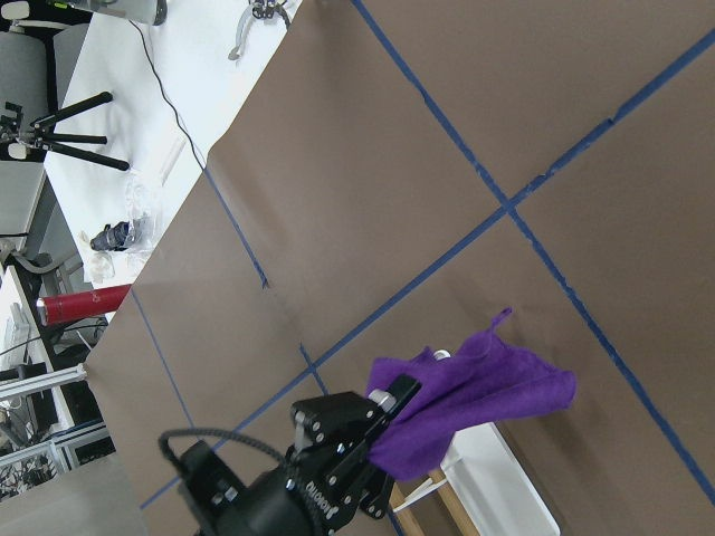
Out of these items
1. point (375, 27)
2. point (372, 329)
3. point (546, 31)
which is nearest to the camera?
point (546, 31)

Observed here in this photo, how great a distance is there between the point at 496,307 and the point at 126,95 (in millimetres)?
1076

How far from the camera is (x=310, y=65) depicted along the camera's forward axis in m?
0.720

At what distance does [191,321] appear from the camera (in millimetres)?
1008

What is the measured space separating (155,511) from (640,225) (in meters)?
1.217

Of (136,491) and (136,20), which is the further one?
(136,491)

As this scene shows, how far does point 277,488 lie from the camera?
36.9cm

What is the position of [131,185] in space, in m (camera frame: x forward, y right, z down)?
(1.225, -0.540, -0.191)

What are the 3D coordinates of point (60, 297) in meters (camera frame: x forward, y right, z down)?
(1.218, -0.704, 0.074)

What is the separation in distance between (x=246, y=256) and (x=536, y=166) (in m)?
0.508

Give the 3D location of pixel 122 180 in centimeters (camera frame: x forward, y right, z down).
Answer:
(131.5, -60.2, -21.9)

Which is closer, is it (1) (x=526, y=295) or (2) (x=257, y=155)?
(1) (x=526, y=295)

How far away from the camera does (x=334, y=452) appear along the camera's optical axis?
1.283 feet

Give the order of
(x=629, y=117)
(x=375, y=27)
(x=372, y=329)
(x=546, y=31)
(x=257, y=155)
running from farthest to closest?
1. (x=257, y=155)
2. (x=372, y=329)
3. (x=375, y=27)
4. (x=546, y=31)
5. (x=629, y=117)

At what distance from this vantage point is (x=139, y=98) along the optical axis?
1213 millimetres

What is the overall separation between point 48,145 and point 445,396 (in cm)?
117.4

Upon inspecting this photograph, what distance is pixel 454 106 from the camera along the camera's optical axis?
587 mm

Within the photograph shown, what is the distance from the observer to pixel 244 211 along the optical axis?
0.857 meters

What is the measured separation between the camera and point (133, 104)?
1.231 metres

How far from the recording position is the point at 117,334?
4.015 feet

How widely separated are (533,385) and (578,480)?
0.456 feet

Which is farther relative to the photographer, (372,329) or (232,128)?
(232,128)

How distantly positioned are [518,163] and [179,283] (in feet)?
2.350
